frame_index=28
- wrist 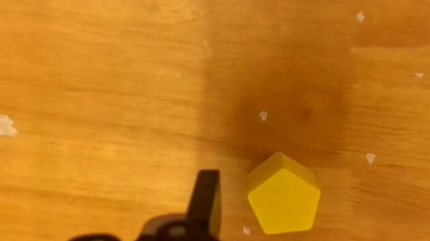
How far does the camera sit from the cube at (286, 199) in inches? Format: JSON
{"value_in": 9.5}
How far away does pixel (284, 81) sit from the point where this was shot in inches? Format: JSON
{"value_in": 10.7}
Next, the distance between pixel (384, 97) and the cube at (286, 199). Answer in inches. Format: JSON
{"value_in": 3.6}
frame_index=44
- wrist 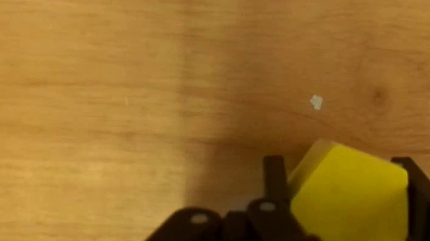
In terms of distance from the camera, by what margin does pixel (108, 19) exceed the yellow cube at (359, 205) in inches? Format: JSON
{"value_in": 2.3}
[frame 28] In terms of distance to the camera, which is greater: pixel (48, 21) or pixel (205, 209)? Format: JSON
{"value": "pixel (48, 21)"}
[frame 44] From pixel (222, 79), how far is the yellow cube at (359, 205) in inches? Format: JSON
{"value_in": 3.3}
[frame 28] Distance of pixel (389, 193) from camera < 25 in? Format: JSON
{"value": true}
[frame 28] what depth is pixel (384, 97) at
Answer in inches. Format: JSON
{"value_in": 10.5}
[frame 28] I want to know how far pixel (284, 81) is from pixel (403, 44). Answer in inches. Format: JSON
{"value_in": 2.9}
